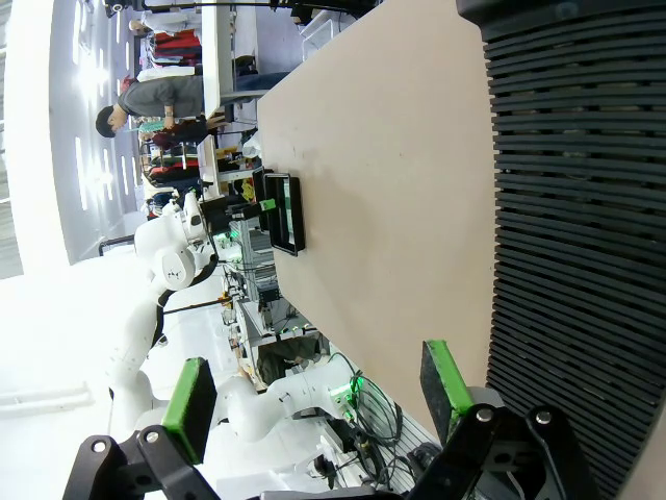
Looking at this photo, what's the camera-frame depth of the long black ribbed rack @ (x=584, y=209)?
8.8 inches.
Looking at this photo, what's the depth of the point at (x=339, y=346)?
30.6 inches.
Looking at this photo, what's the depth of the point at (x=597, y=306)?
8.9 inches.
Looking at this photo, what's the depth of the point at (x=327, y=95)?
23.8 inches.
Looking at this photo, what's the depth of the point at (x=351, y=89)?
20.8 inches.
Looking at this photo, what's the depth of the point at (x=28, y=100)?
113.7 inches.
